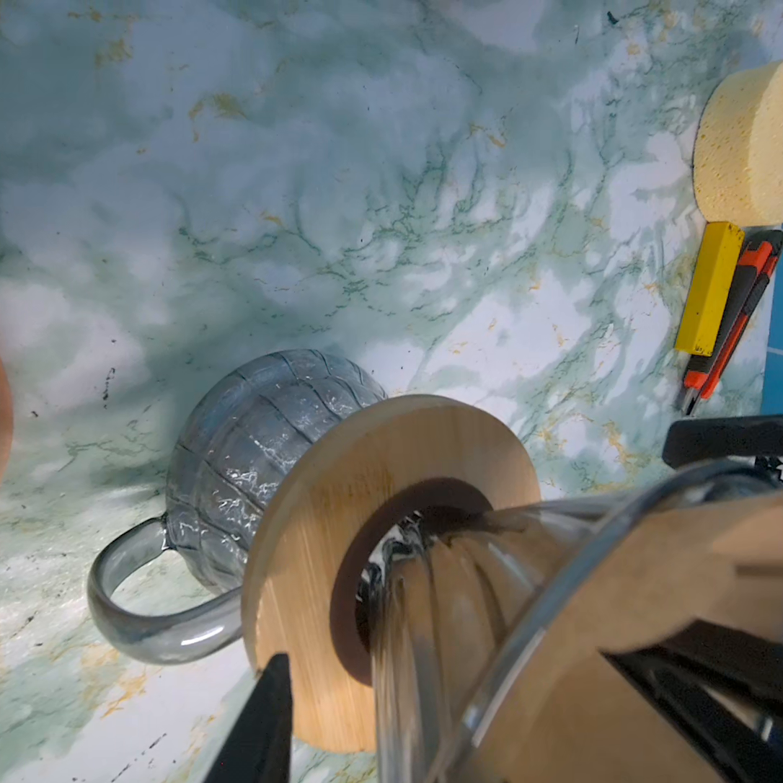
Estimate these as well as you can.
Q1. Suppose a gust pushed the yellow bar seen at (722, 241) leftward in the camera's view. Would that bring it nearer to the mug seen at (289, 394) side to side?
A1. Yes

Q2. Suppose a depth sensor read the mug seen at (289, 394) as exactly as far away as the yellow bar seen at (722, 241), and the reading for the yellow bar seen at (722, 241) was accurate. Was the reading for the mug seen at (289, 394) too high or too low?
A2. Too high

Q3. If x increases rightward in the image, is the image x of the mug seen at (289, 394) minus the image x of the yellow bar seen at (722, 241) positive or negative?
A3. Negative

